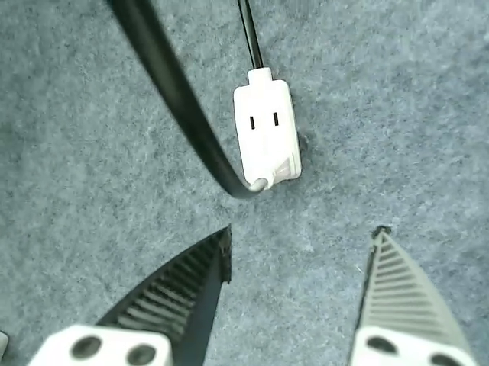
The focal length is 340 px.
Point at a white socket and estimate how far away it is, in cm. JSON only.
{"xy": [265, 133], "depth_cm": 17.2}
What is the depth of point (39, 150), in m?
0.21
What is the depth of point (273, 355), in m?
0.22
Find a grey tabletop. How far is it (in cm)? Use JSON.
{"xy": [397, 91], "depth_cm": 17.7}
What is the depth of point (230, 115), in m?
0.19
